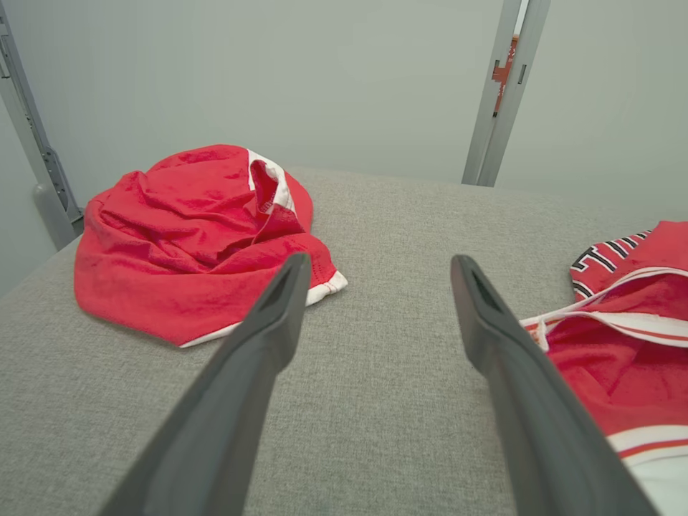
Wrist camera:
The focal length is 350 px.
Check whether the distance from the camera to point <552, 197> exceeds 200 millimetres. yes
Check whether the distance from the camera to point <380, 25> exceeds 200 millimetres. yes
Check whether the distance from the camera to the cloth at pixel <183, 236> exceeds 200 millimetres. yes
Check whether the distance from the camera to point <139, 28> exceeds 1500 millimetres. no
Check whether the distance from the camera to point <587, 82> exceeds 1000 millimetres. no
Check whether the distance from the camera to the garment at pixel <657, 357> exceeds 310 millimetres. no
